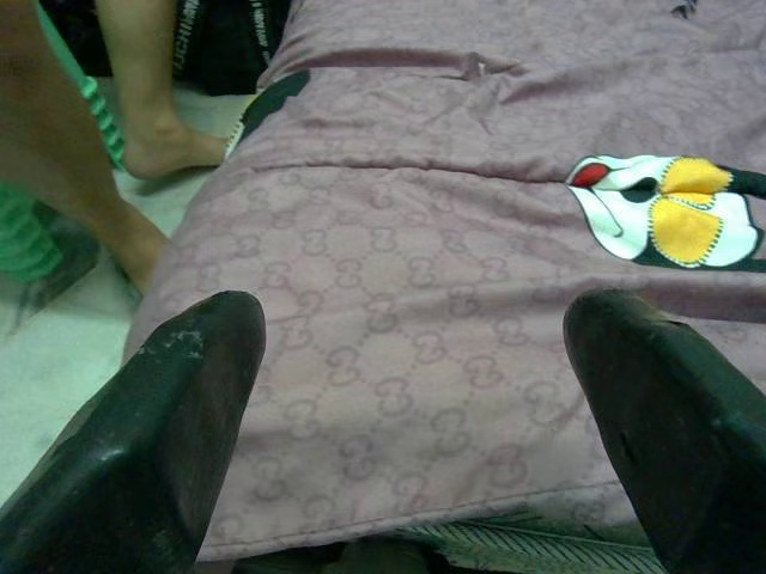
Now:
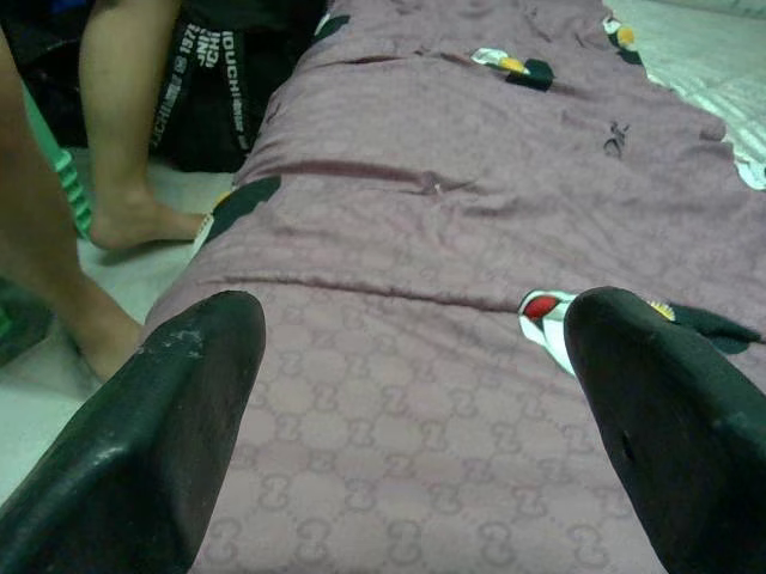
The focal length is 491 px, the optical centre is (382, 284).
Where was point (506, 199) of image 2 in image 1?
[556, 72]
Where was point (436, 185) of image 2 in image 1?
[479, 65]
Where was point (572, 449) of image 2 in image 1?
hidden
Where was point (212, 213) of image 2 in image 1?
[241, 119]
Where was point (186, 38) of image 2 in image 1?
out of view
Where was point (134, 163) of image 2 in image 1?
[159, 84]
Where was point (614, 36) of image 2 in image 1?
out of view
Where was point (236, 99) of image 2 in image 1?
[257, 10]
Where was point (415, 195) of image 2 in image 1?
[456, 80]
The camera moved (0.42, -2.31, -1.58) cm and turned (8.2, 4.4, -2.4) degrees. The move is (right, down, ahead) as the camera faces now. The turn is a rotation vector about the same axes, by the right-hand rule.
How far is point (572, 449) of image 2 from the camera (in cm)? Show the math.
Same point in image 1: hidden, so can't triangulate
Depth by eye: about 22.5 cm
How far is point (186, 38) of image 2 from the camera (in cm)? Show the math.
Same point in image 1: out of view, so can't triangulate
Depth by eye: about 95.7 cm
